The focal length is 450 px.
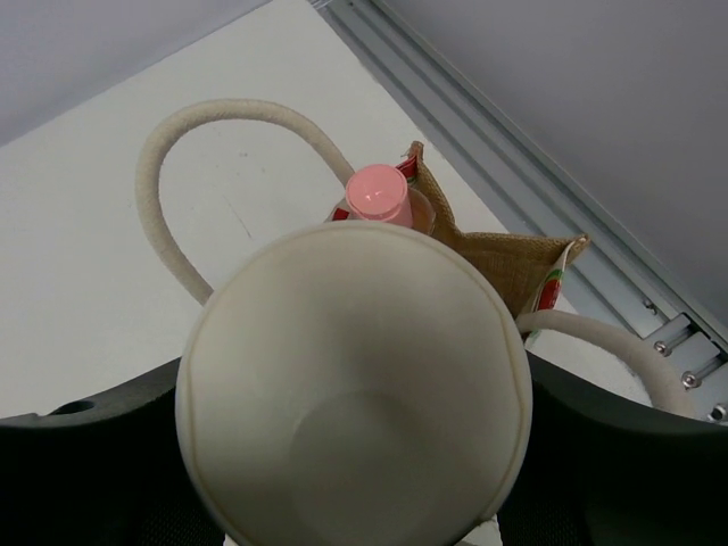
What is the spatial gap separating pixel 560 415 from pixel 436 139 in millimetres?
439

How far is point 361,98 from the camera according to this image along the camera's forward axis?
20.08 inches

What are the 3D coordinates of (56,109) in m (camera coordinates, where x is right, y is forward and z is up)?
(-0.416, 0.584, 0.221)

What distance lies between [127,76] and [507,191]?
0.521 m

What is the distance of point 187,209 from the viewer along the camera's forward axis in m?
0.481

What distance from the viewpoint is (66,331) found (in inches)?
17.36

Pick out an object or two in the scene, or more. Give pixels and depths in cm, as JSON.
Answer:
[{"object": "squat pale cylinder", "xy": [353, 387], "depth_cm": 8.4}, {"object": "tan canvas bag", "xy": [499, 256], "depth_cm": 25.5}]

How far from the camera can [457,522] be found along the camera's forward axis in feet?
0.261

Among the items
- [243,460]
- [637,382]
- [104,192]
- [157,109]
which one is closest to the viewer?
[243,460]

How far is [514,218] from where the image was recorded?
433 millimetres

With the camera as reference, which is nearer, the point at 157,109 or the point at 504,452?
the point at 504,452

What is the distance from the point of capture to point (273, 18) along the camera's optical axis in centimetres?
59.1

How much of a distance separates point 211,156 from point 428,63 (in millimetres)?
286

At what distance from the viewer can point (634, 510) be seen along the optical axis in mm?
60

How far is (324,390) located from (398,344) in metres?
0.016

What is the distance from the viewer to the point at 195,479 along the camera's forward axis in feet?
0.259

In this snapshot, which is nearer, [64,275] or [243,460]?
[243,460]

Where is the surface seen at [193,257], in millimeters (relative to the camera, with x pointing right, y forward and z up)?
(-179, 454, 19)
